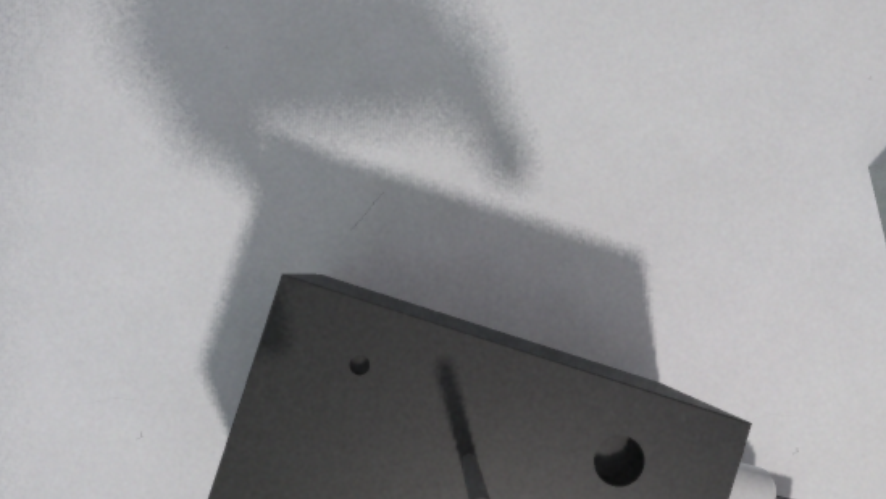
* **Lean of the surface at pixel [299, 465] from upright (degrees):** 90 degrees
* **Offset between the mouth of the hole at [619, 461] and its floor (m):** 0.010 metres
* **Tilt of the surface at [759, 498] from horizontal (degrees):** 3 degrees
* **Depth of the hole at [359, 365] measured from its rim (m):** 0.004 metres
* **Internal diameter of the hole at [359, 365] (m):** 0.005 metres
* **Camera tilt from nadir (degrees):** 3 degrees
